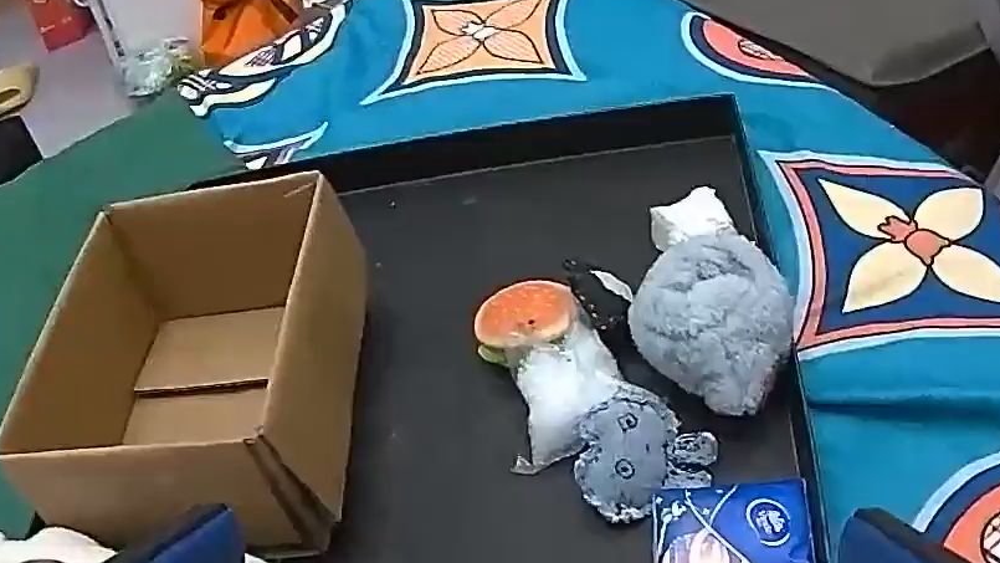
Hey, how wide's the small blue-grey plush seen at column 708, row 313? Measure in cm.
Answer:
8.1 centimetres.
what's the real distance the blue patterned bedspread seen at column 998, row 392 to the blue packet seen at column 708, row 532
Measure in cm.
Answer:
17.3 centimetres.
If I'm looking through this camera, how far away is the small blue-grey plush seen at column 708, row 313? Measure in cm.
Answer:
43.8 centimetres.
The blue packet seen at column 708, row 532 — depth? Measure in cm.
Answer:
40.2 centimetres.
